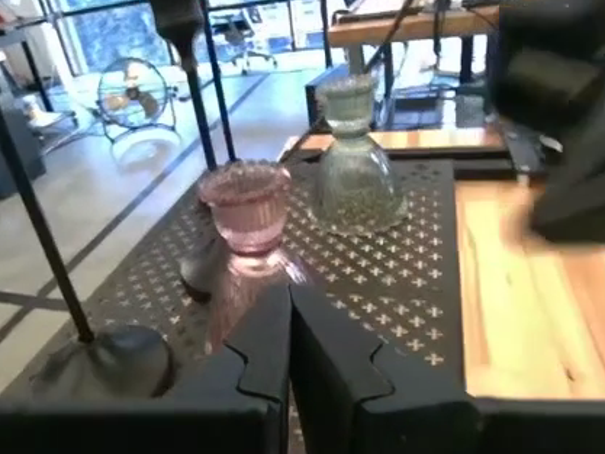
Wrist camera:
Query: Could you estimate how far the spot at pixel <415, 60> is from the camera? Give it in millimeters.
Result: approx. 3501 mm
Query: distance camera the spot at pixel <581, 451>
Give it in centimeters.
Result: approx. 3.9 cm
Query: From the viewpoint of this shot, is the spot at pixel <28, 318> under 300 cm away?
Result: yes
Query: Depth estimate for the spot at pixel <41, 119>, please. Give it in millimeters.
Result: approx. 3786 mm
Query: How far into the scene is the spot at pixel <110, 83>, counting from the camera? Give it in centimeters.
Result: approx. 376.6 cm
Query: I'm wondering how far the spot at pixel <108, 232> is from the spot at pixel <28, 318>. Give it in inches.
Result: approx. 26.7 in
